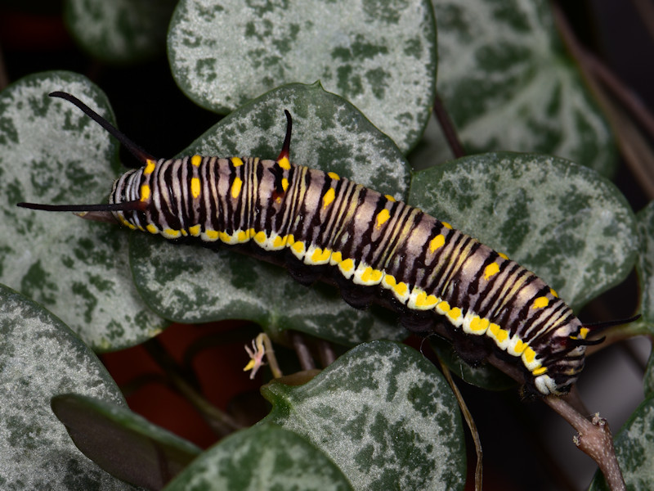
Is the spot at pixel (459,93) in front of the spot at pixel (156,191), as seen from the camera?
No.
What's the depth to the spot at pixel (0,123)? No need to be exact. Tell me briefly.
7 centimeters.
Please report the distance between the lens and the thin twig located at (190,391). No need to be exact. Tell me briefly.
Around 8 centimeters.
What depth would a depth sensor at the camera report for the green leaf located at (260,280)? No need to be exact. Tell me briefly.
7 centimeters or so.
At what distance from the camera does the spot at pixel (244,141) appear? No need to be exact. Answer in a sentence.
The camera is 7 centimeters from the spot at pixel (244,141).
